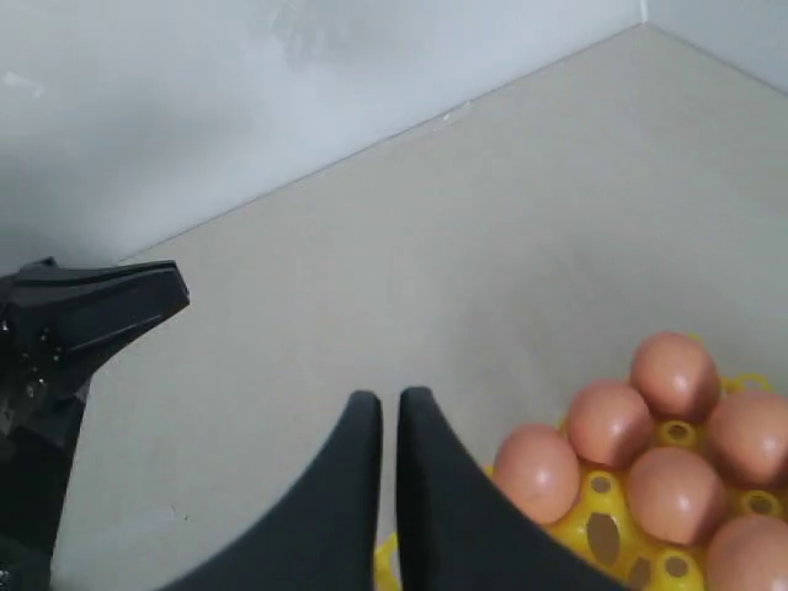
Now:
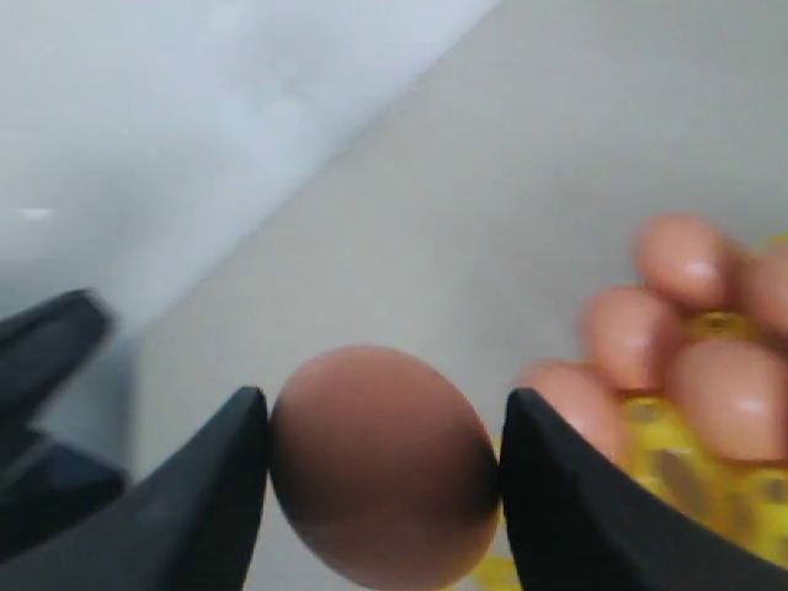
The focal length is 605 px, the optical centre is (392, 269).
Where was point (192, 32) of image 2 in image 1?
[284, 0]
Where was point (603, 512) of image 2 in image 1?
on the gripper
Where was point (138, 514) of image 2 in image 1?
on the gripper
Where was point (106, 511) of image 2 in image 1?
on the gripper
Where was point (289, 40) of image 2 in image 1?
[370, 31]
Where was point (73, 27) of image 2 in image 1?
out of view
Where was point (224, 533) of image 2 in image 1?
on the gripper
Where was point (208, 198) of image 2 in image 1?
[250, 154]
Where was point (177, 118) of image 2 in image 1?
[245, 74]
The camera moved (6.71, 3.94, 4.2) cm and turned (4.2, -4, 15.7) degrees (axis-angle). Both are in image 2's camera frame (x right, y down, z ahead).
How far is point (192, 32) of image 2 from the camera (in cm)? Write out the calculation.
Same point in image 1: (284, 0)
Lens distortion: small
Without the rotation = (284, 0) rotated by (-4.2, 4, -15.7) degrees = (269, 86)
Disparity in x = 269 - 192 = 77 px
Pixels from centre = 269 - 392 = -123 px
Depth = (focal length * move right - pixels from centre * move ahead) / disparity = (605 * 6.71 - (-123) * 4.2) / 77 = (4059.55 - (-516.6)) / 77 = 4576.15 / 77 = 59.4 cm
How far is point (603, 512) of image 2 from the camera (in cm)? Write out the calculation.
Same point in image 1: it moves with the camera, so can't triangulate
Depth ~ 7.8 cm
